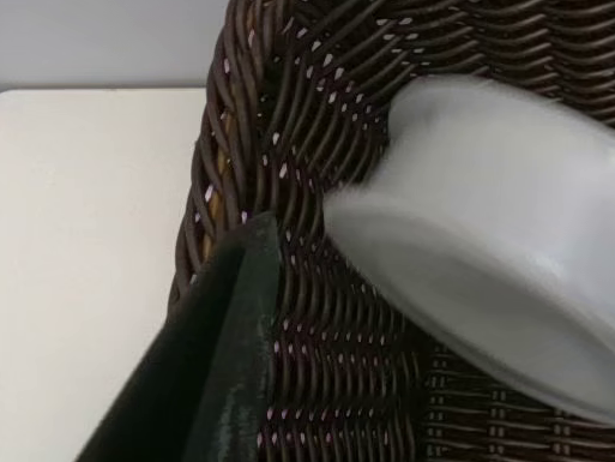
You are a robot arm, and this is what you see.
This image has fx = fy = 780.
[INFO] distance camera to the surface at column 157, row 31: 30 centimeters
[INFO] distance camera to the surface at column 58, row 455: 32 centimeters
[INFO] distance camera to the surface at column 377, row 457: 23 centimeters
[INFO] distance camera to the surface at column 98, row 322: 33 centimeters
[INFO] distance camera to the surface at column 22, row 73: 37 centimeters
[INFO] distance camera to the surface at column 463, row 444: 24 centimeters
